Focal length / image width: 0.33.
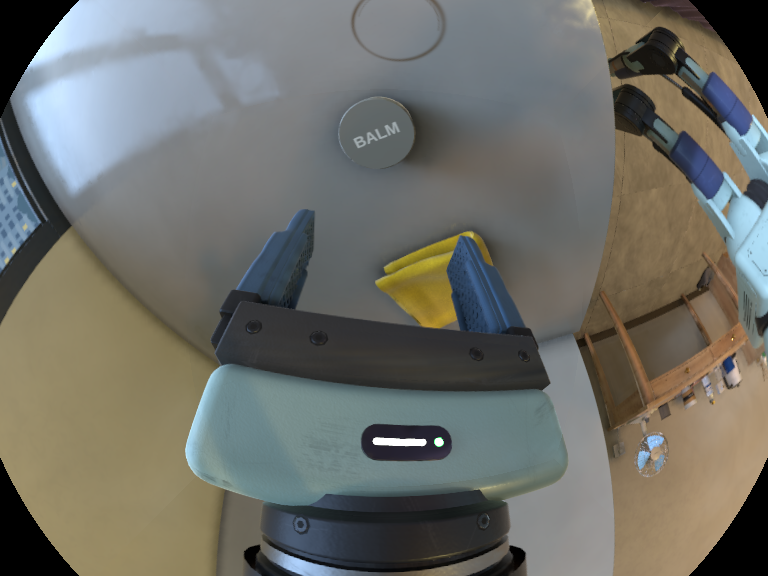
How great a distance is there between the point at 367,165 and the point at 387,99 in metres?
0.05

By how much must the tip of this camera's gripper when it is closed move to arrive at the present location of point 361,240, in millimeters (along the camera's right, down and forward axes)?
(-25, -23, 120)

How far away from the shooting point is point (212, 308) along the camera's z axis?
0.39 meters

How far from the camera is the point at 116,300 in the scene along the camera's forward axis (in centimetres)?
33.8

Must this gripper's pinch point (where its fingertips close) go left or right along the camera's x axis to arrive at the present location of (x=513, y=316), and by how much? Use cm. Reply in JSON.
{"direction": "right", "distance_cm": 5.4}

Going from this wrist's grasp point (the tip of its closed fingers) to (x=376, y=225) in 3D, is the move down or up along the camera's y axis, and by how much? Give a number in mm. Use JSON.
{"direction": "up", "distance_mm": 36}

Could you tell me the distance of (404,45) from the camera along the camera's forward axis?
0.13 m

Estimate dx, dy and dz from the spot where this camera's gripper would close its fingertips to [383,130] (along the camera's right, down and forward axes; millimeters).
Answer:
(-1, -85, 7)

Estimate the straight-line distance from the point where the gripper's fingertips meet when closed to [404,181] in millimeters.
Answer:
99

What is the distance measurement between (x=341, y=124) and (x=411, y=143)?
0.05 metres

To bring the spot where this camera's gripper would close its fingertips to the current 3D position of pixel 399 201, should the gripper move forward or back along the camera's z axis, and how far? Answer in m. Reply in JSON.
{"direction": "forward", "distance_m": 0.083}

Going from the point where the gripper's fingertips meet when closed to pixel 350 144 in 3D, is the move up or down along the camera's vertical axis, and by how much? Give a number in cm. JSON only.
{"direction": "up", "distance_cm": 7.9}

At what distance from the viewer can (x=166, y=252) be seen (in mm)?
289

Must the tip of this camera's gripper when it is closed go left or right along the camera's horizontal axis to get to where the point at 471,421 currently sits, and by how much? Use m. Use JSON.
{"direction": "right", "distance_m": 0.019}

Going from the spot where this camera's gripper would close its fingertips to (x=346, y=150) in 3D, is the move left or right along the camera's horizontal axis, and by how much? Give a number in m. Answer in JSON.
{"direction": "left", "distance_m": 0.029}

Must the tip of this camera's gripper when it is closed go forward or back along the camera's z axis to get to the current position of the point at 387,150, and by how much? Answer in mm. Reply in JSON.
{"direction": "forward", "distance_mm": 19}

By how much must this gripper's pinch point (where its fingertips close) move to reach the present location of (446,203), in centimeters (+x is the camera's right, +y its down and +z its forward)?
(6.0, -5.4, 8.1)

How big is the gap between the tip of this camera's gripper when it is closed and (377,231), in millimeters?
115

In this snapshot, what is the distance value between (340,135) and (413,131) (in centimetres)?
5.4

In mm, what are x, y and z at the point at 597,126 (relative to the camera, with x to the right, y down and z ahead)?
(206, -155, 145)
